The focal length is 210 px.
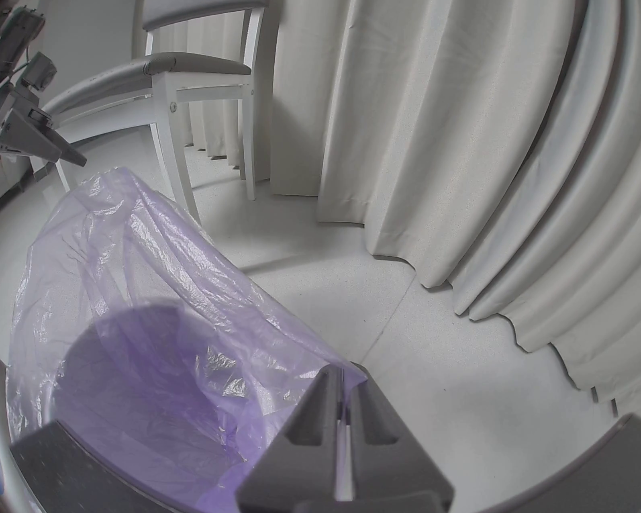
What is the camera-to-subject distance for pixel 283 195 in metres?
0.759

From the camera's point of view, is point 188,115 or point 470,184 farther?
point 188,115

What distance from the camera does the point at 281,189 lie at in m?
0.725

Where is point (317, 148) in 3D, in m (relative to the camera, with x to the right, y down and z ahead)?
(-0.014, -0.349, 0.625)

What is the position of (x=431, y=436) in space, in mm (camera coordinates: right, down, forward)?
(193, 327, 267)

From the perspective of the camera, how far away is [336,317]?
439 mm

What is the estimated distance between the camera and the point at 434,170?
15.17 inches

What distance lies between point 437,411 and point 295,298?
0.381m

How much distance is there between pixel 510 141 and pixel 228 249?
67.2 cm

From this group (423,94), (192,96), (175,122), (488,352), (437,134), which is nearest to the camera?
(175,122)

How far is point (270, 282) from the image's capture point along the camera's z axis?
488 millimetres

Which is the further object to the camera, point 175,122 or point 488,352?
point 488,352

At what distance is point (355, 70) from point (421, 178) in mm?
282

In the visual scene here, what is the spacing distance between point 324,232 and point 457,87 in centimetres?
50.0

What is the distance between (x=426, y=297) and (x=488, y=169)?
0.342 metres

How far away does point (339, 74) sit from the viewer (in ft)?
1.210

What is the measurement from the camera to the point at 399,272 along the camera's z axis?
1.811 ft

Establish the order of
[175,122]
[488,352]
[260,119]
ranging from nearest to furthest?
[175,122] → [488,352] → [260,119]

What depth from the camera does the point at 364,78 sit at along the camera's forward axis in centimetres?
36.7

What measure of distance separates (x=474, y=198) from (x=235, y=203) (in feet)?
2.341

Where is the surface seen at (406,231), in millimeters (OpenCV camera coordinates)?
(220, -65, 503)

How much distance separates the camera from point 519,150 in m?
0.231

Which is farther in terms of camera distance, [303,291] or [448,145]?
[303,291]
